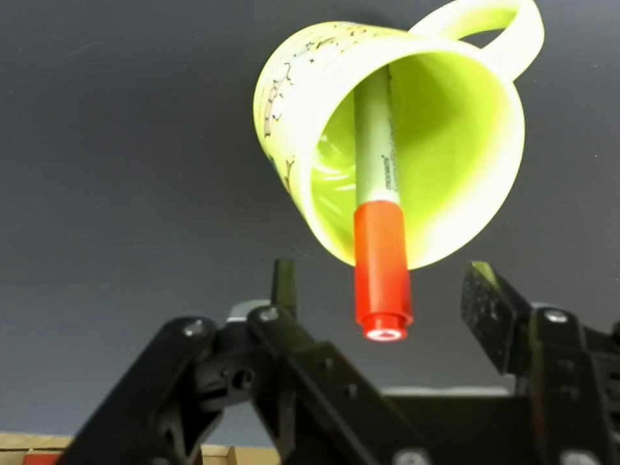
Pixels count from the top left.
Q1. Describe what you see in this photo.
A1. A yellow-green mug with dark markings on its outside lies on its side on a dark surface, with a red-capped marker sticking out of it. Black gripper parts reach in from the bottom of the view. A bit of something light brown and red shows in the bottom left corner.

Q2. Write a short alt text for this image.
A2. A robot gripper in front of a tipped mug with a marker inside it.

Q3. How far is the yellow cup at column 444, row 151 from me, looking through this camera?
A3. About 0.207 m

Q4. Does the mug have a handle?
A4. Yes, it does.

